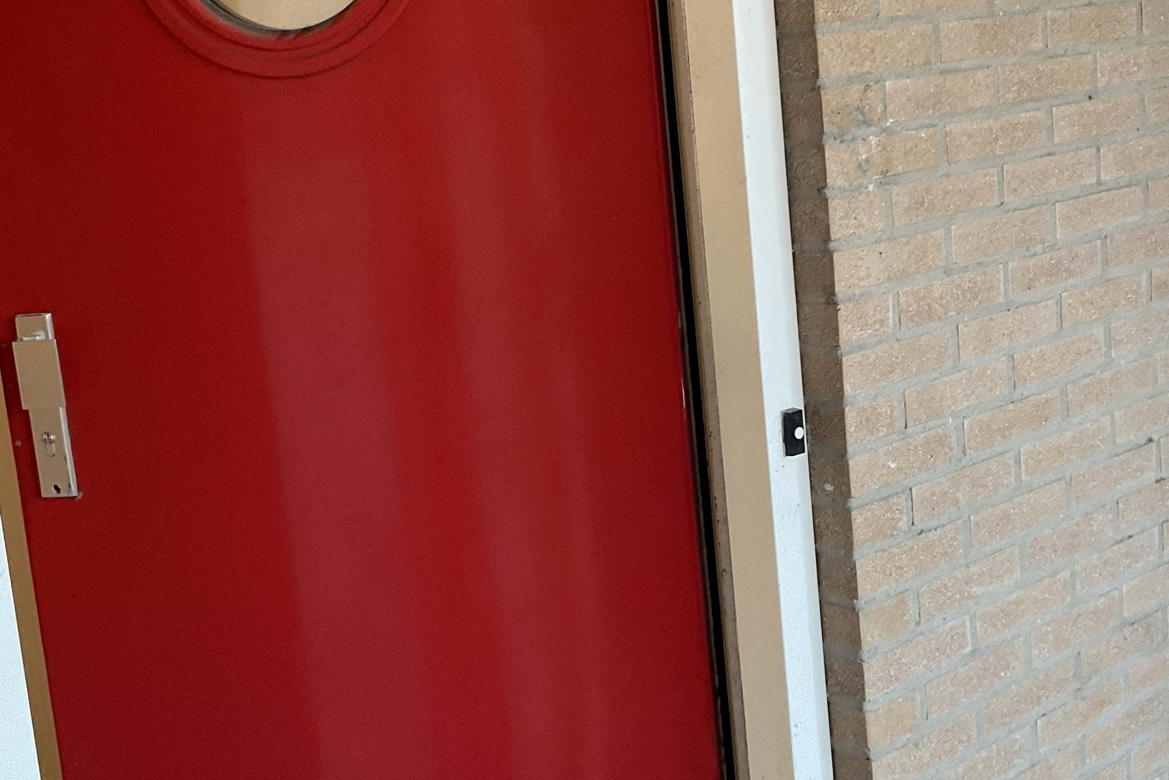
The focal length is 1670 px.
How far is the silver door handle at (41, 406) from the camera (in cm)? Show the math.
Edges: (30, 314), (58, 498)
True size: about 24.2 cm
Apparent size = sqrt((58 - 30)^2 + (498 - 314)^2) = 186 px
Depth = focal length * true size / apparent size = 1670 * 24.2 / 186 = 217.3 cm
